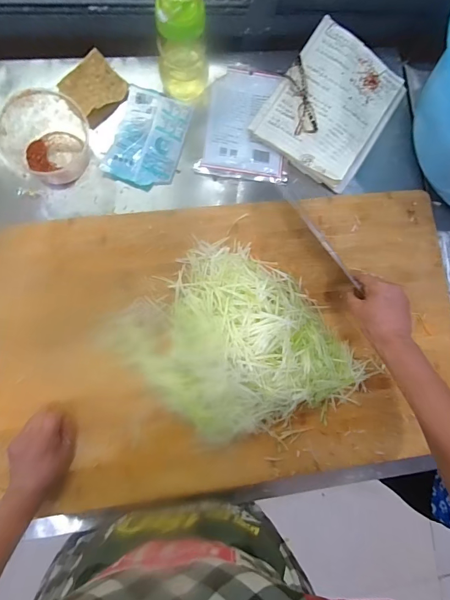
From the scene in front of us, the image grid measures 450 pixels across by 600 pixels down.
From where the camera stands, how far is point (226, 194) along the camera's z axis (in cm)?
65.3

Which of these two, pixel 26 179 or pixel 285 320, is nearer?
pixel 285 320

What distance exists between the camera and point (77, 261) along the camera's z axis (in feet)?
1.918

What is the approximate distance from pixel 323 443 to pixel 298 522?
42.25 inches

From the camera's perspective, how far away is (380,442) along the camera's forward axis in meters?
0.578

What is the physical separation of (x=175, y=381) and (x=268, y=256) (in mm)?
258

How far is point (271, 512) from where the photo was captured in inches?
56.44

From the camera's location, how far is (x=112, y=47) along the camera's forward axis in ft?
2.097

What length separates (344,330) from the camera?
0.601m

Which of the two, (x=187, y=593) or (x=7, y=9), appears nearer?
(x=187, y=593)

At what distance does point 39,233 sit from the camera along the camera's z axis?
0.574 meters

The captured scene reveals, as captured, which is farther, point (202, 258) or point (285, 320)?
point (202, 258)

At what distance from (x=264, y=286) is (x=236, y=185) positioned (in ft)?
0.761

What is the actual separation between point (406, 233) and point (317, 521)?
124.1 centimetres

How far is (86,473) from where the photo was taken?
538 millimetres

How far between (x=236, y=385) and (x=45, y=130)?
0.553 meters

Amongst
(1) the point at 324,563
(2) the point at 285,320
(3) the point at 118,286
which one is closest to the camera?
(2) the point at 285,320

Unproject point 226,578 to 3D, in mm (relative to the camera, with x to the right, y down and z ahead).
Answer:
(1, 196, 249)

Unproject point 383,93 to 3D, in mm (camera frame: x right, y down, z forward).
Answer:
(297, -387, 660)

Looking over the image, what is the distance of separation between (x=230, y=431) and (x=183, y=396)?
0.090m

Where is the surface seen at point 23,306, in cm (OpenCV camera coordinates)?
(-32.3, 1.0, 56.6)

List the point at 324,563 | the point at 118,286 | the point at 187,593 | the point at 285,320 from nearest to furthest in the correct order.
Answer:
the point at 187,593
the point at 285,320
the point at 118,286
the point at 324,563

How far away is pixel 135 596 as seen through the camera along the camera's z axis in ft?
0.794
